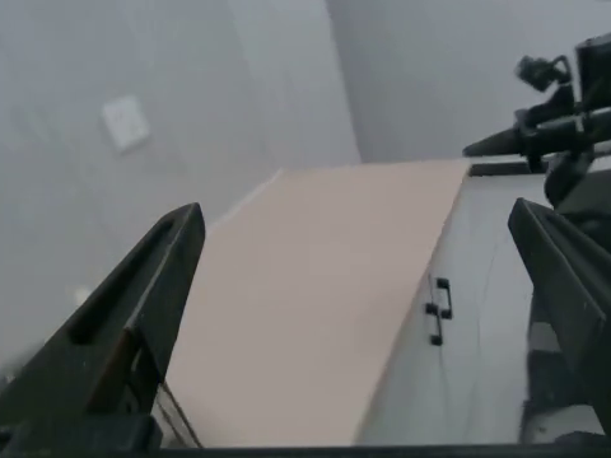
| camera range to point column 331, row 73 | 63 inches. |
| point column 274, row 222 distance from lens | 41 inches. |
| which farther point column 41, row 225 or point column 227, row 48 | Point column 227, row 48. |
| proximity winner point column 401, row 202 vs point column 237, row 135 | Point column 401, row 202. |
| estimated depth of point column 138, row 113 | 35 inches. |
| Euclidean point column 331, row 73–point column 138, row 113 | 36 inches. |
